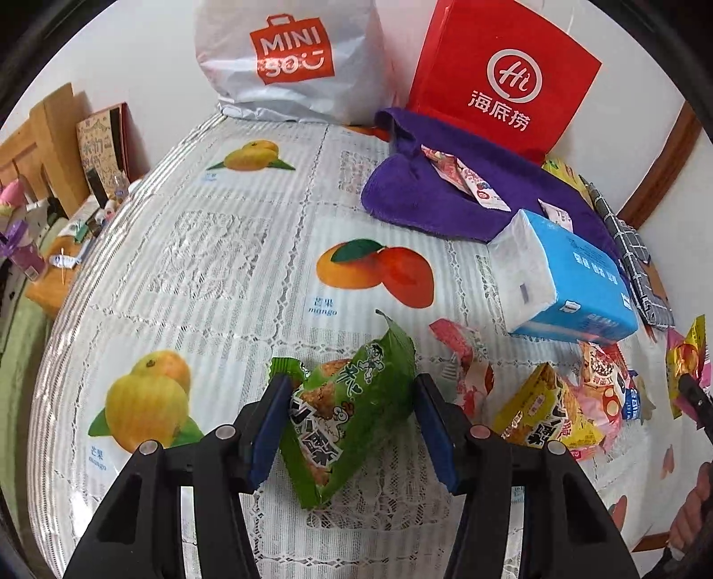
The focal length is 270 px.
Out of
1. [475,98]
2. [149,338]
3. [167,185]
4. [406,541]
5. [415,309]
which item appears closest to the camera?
[406,541]

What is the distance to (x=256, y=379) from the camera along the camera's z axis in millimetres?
133

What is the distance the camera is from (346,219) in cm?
20.4

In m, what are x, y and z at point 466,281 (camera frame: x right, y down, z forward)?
(0.088, -0.021, 0.196)

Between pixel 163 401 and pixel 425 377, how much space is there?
13.2 centimetres

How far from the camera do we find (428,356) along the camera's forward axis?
15.9 centimetres

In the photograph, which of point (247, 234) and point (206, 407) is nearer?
point (206, 407)

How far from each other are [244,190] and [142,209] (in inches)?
3.84

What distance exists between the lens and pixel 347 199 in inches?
8.52

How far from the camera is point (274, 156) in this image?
0.773 ft

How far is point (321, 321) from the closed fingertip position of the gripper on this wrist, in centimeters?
4.2

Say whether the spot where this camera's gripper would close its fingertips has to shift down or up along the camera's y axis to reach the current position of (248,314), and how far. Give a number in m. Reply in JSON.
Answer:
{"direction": "up", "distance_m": 0.032}

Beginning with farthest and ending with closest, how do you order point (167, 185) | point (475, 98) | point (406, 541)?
point (475, 98)
point (167, 185)
point (406, 541)

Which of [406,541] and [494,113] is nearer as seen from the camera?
[406,541]

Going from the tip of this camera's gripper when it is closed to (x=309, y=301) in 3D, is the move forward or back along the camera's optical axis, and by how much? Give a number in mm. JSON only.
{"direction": "forward", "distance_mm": 32}

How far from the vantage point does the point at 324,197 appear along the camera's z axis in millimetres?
213

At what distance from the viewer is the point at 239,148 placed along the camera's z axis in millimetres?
237

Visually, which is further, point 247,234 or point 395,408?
point 247,234

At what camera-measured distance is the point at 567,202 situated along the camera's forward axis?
1.009 feet

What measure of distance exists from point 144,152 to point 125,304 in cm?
56.6

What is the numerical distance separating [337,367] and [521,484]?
8.3 centimetres

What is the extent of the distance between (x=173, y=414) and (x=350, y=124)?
1.203 feet

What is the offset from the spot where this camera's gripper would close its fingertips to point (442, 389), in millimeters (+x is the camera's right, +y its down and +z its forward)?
(54, 12, 19)

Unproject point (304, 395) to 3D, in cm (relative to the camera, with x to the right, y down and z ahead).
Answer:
(-1.9, 3.4, 10.4)

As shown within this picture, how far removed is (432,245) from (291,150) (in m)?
0.176

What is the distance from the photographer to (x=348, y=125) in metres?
0.300

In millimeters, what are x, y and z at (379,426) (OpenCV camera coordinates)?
(11, 47, 103)
